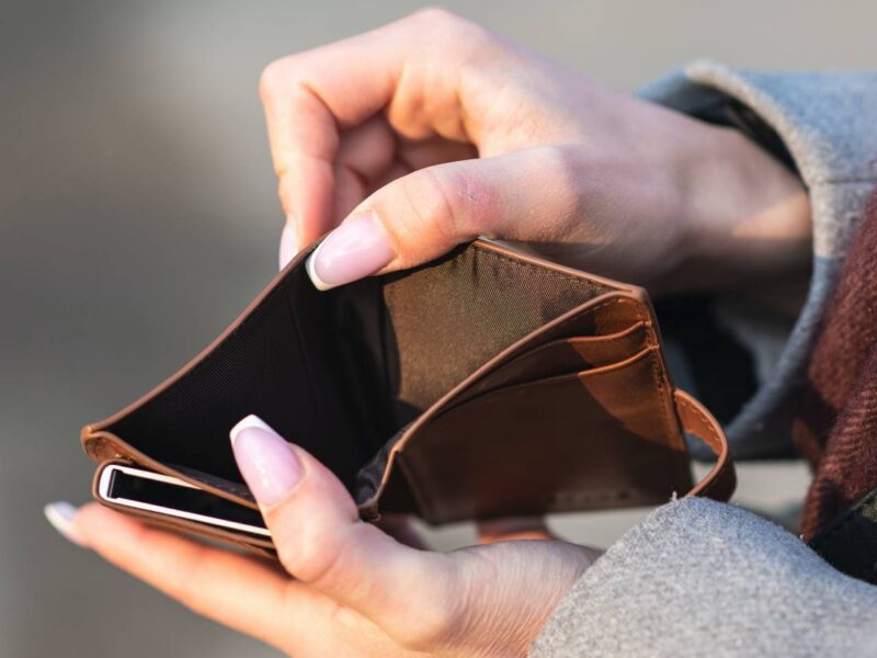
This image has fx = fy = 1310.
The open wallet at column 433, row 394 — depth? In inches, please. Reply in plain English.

It's roughly 11.9 inches from the lens.

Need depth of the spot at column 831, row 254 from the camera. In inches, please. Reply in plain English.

I'd estimate 12.9 inches.

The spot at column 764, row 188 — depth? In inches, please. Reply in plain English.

It's about 14.2 inches away.

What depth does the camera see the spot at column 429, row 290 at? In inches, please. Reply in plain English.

11.3 inches, roughly.

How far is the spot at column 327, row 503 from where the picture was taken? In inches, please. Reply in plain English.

Estimated at 10.2 inches.

